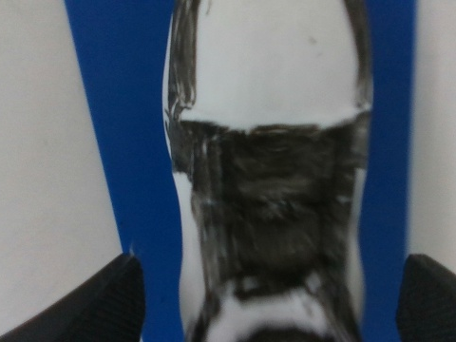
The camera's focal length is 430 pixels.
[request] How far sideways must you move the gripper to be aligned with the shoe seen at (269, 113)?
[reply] left: 2 mm
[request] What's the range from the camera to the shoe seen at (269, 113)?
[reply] 98 mm
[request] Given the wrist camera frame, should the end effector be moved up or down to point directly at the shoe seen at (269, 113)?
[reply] up
